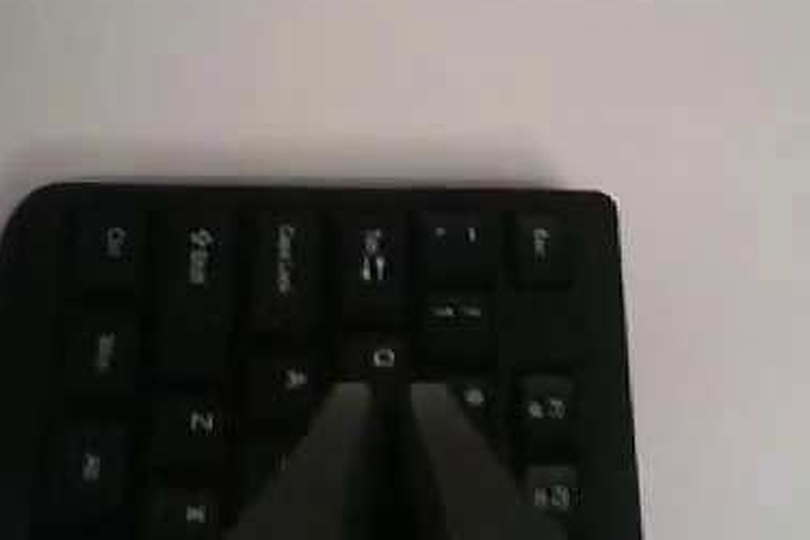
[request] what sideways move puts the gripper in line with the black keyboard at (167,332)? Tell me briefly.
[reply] Around 44 millimeters to the left.
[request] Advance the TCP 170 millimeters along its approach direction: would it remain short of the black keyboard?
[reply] no
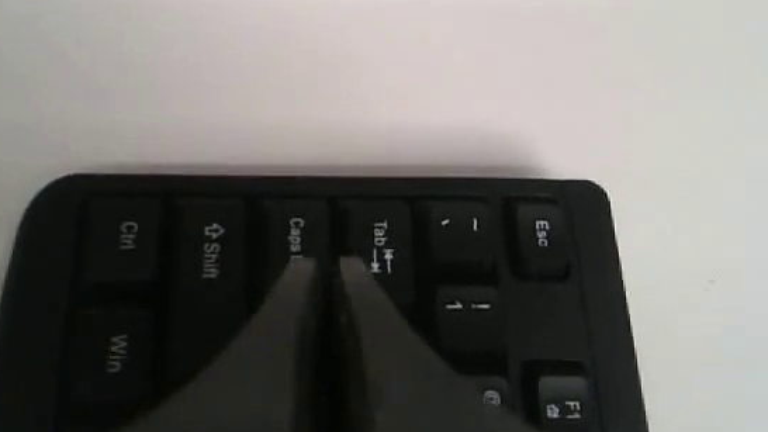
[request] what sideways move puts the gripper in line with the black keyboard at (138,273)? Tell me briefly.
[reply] Around 40 millimeters to the left.
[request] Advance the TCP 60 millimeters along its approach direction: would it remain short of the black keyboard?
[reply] no
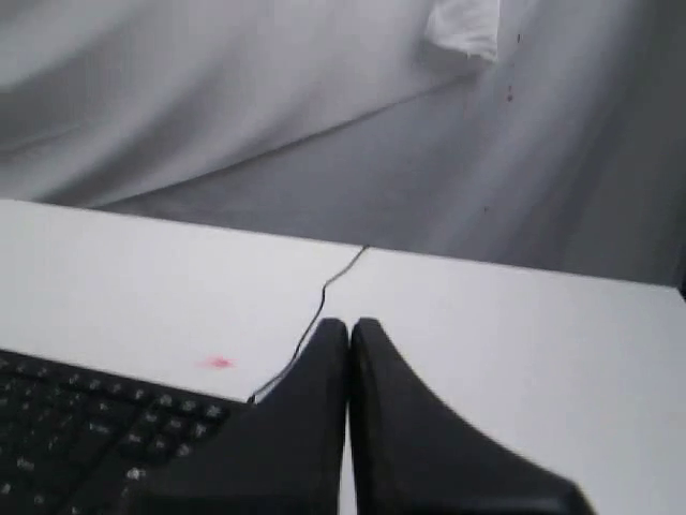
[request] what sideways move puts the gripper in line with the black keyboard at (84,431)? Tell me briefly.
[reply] Around 175 millimeters to the left.
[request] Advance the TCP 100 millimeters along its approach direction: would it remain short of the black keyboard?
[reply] yes
